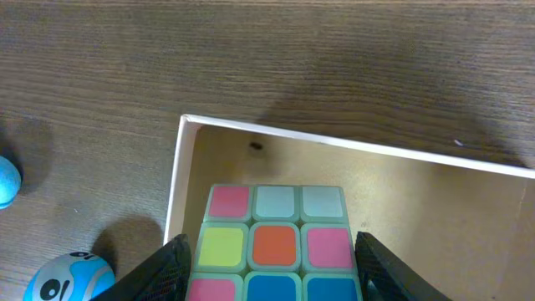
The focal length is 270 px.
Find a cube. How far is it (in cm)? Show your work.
Pixel: (273, 249)
Edge pixels: (248, 246), (299, 246)
Span in pixels = 299 − 248 = 51 px
Real span ≈ 1.7 cm
Depth = focal length × real span ÷ span in pixels = 270 × 1.7 ÷ 51 = 9.0 cm
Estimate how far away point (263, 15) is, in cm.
19.9
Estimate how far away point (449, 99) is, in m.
0.176
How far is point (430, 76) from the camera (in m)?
0.178
